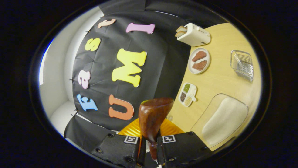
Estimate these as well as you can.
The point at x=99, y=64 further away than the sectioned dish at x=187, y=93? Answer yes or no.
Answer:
Yes
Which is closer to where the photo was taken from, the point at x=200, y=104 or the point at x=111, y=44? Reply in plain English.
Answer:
When the point at x=200, y=104 and the point at x=111, y=44 are compared by distance to the camera, the closer is the point at x=200, y=104.
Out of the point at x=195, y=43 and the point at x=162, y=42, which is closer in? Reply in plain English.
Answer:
From the camera's viewpoint, the closer of the point at x=195, y=43 and the point at x=162, y=42 is the point at x=195, y=43.
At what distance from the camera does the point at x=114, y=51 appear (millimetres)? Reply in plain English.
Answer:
In camera coordinates, the point at x=114, y=51 has a depth of 615 mm.
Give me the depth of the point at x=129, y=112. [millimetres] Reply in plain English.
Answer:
Measured from the camera, the point at x=129, y=112 is 712 mm away.
